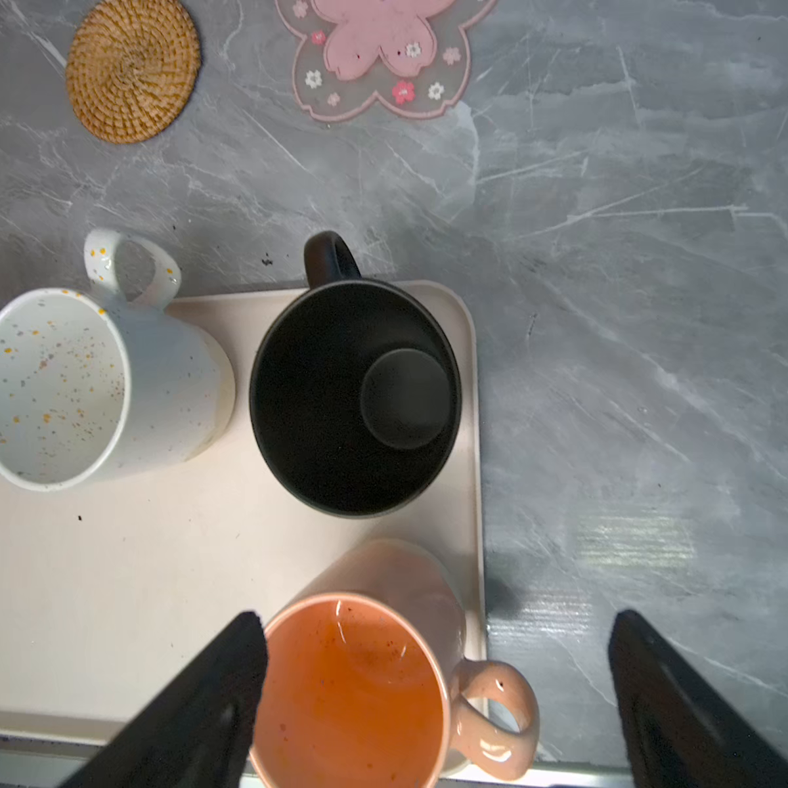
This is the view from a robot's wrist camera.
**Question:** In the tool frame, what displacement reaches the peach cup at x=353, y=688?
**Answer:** 1.7 in to the left / 6.6 in down / 3.4 in forward

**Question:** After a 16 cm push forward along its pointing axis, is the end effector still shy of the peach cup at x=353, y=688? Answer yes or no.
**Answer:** No

